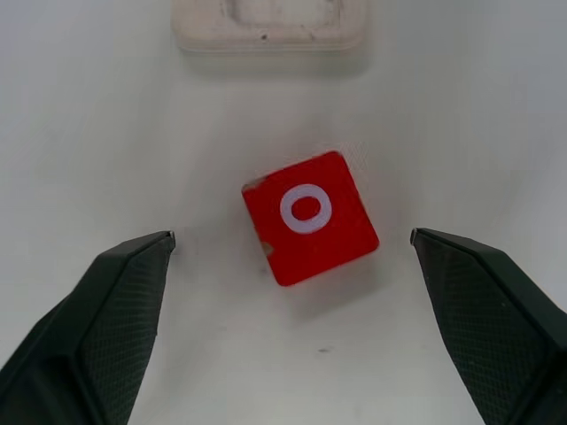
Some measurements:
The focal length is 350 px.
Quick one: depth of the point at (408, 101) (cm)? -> 11.1 cm
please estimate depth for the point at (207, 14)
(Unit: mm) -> 102 mm
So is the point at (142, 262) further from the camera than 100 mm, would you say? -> no
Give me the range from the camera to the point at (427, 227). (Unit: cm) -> 10.9 cm
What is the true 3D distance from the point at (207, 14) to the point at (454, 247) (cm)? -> 9.3 cm
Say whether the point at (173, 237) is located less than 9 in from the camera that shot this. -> yes
